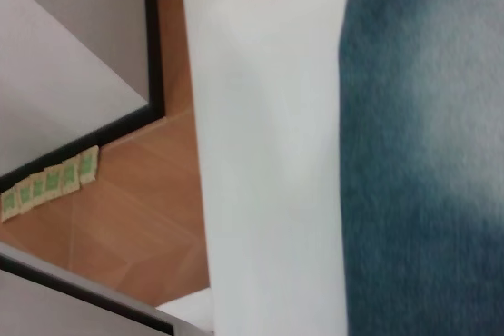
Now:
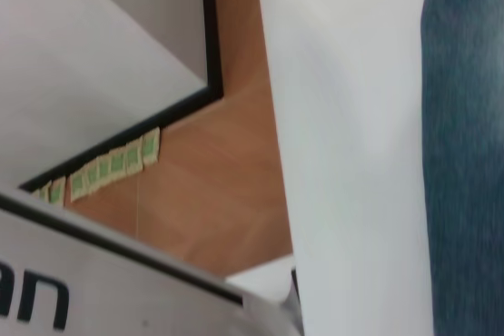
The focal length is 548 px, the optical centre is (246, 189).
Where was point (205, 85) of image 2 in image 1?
[147, 104]
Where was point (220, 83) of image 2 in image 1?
[162, 102]
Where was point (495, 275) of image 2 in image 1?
[410, 312]
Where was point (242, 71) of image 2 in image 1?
[183, 90]
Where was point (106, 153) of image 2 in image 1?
[41, 170]
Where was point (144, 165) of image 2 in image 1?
[81, 184]
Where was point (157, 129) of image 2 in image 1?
[95, 147]
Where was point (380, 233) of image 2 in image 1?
[295, 268]
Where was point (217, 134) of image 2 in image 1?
[157, 154]
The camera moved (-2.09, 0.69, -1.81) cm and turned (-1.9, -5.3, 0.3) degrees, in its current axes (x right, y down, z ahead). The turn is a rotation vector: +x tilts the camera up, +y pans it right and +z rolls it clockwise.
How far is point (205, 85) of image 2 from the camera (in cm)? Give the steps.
Same point in image 1: (147, 104)
Lens distortion: small
With the camera's turn undone = (147, 104) rotated by (1.9, 5.3, -0.3) degrees = (198, 87)
Shift in x = 198 - 205 = -7 px, too small to triangulate
Depth by eye ≈ 145.0 cm
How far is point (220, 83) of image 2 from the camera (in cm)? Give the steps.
Same point in image 1: (162, 102)
Lens distortion: small
With the camera's turn undone = (162, 102) rotated by (1.9, 5.3, -0.3) degrees = (212, 85)
Shift in x = 212 - 220 = -8 px, too small to triangulate
Depth by eye ≈ 148.2 cm
